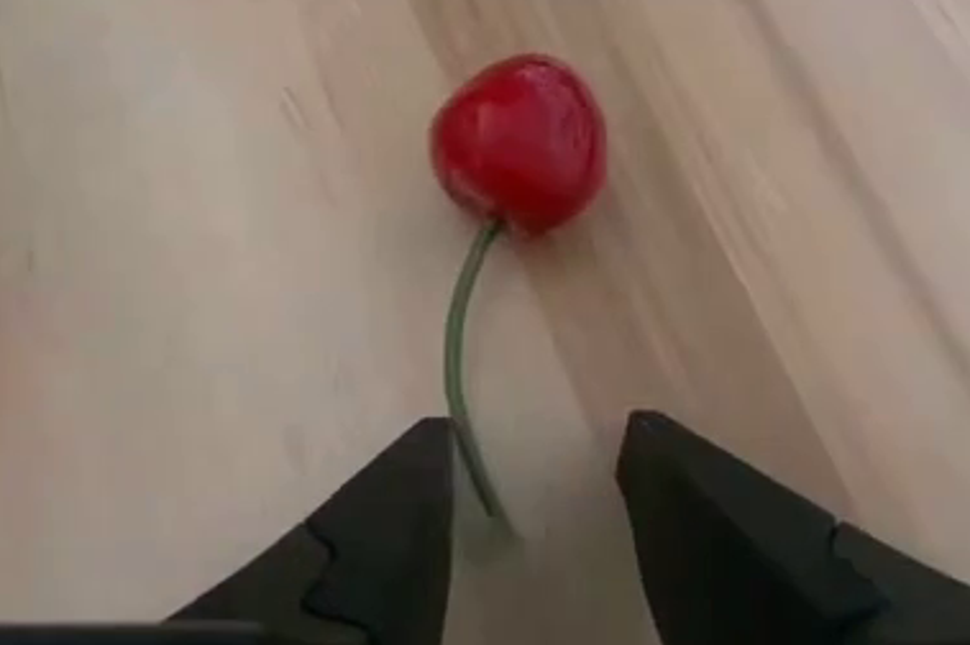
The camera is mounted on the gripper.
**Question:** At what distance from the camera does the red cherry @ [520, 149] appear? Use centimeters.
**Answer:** Around 9.6 cm.

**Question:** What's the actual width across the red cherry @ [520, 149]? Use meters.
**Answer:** Just about 0.020 m.

